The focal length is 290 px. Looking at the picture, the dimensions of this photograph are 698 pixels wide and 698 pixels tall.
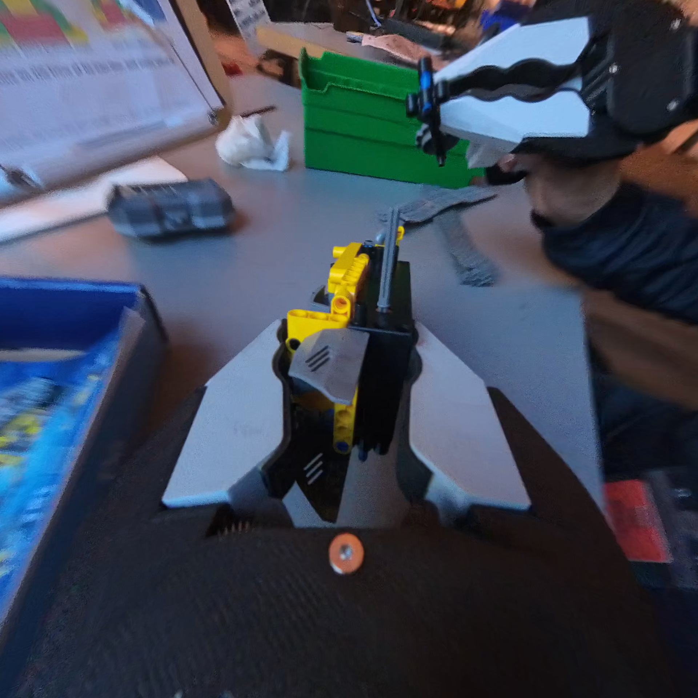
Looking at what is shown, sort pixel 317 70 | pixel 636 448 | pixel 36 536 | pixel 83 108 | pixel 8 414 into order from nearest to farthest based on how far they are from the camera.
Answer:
1. pixel 36 536
2. pixel 8 414
3. pixel 83 108
4. pixel 636 448
5. pixel 317 70

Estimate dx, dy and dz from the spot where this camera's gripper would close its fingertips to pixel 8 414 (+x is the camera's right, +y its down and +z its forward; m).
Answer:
(-0.189, 0.051, 0.010)

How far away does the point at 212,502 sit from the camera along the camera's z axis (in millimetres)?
62

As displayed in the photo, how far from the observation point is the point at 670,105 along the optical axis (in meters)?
0.176

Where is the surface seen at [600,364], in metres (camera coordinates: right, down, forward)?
(1.095, 0.067, 1.276)

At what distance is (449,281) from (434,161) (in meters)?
0.241

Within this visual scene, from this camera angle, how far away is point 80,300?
17.3 centimetres

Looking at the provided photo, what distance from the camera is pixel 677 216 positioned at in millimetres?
268

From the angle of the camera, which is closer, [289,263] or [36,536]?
[36,536]

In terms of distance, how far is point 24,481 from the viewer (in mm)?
145

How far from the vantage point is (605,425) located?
337 mm

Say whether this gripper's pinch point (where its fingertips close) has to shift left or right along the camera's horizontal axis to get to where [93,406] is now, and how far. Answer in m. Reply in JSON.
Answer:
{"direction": "left", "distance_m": 0.104}

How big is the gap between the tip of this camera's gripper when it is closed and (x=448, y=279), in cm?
21.9

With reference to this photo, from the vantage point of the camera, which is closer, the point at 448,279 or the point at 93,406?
the point at 93,406

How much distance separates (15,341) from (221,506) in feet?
0.763

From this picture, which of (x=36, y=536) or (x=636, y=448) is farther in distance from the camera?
(x=636, y=448)

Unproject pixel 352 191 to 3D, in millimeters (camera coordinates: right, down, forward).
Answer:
(6, -227, 422)

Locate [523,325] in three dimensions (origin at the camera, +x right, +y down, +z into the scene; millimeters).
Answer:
(178, -24, 300)

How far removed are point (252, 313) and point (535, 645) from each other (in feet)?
0.817

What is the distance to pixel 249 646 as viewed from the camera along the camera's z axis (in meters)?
0.040

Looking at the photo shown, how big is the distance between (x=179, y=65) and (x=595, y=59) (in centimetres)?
34.7

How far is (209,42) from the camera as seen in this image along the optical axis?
0.318 m

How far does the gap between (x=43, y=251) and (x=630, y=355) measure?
1.905 m

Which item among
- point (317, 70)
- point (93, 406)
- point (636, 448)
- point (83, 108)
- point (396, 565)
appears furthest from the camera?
point (317, 70)

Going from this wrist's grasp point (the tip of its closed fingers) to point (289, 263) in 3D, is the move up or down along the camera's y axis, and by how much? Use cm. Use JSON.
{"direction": "up", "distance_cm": 7.3}

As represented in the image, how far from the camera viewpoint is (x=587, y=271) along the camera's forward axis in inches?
12.06

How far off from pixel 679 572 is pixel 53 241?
581 millimetres
